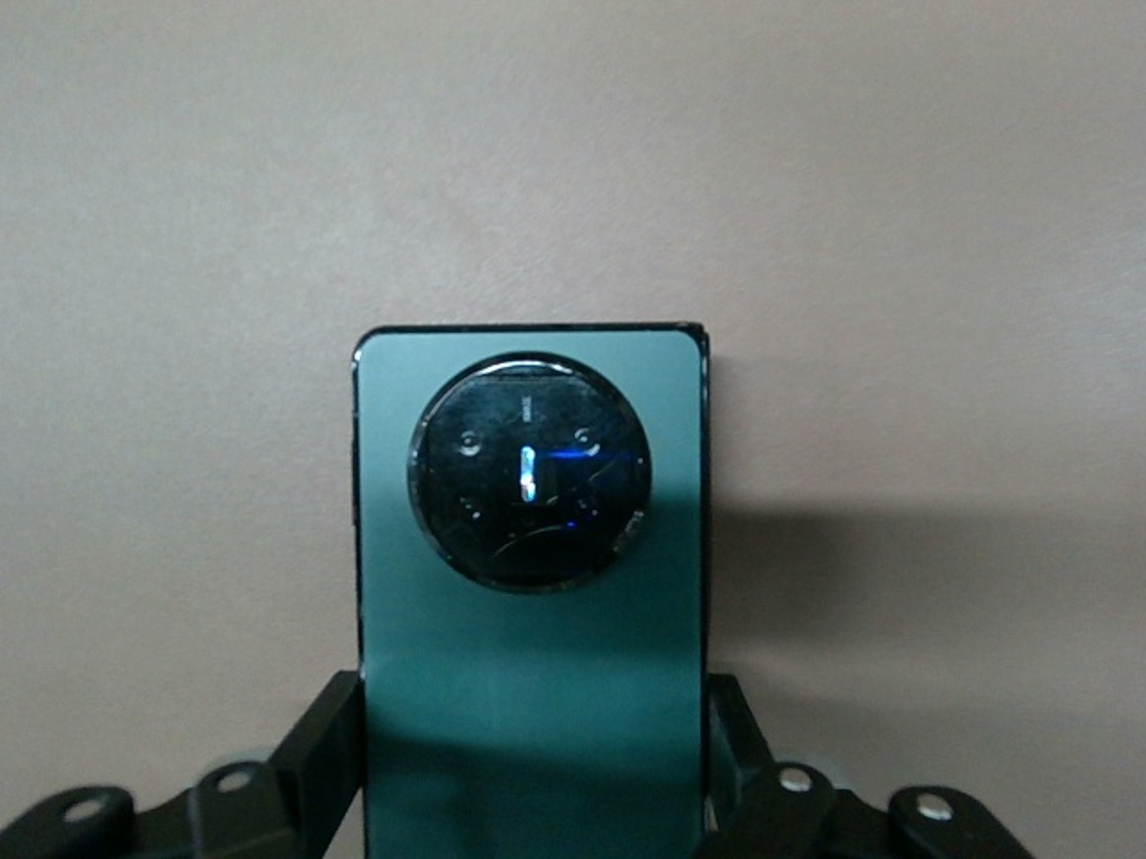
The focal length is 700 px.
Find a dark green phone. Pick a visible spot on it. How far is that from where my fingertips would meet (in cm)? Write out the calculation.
Where the fingertips would meet: at (535, 699), depth ≈ 16.4 cm
Dark green phone: at (530, 457), depth ≈ 13.1 cm
Ahead = object depth - fingertip depth = 13.1 - 16.4 = -3.3 cm
Right of the fingertips ≈ 0.1 cm
Down from the fingertips ≈ -5.8 cm
Straight-line distance = sqrt(ahead^2 + right^2 + down^2) = sqrt((-3.3)^2 + 0.1^2 + (-5.8)^2) = 6.7 cm
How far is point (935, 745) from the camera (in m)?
0.165
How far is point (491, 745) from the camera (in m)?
0.137
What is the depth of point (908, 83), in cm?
15.9
